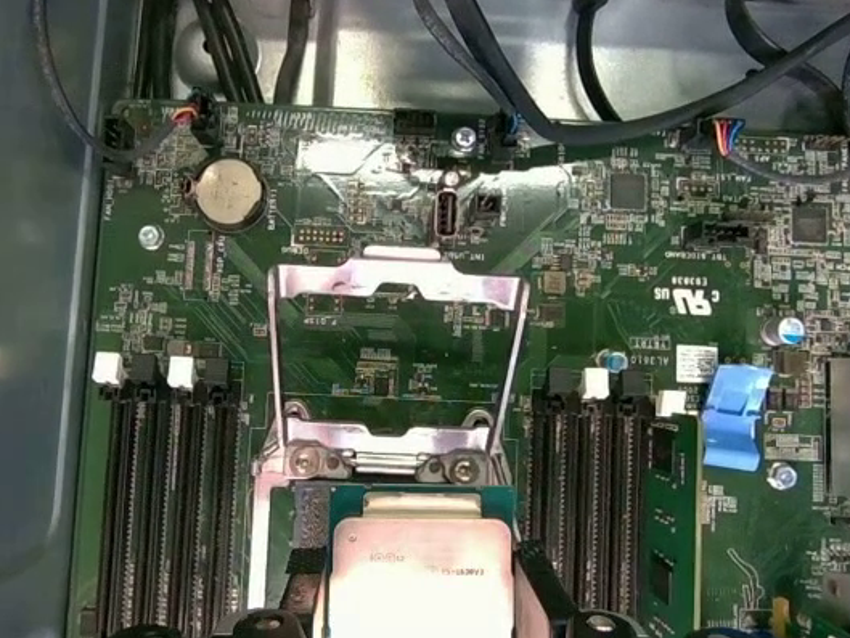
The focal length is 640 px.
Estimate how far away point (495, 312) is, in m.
0.19
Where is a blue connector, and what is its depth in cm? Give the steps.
Location: (730, 417)
Endpoints: (726, 467), (741, 365)
Apparent size = √((741 − 726)² + (467 − 365)²) = 103 px
Real size ≈ 3.0 cm
Distance = focal length × real size ÷ apparent size = 640 × 3.0 ÷ 103 = 18.6 cm
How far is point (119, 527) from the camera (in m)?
0.18
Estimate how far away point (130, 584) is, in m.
0.18
